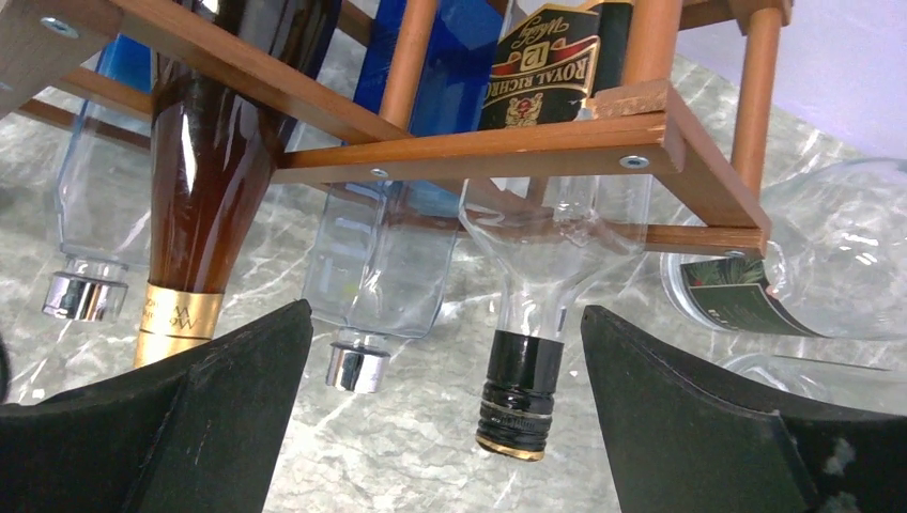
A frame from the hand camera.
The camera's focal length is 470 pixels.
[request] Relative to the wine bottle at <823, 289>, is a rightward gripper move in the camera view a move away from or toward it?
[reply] toward
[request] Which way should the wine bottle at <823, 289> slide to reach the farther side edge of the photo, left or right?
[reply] left
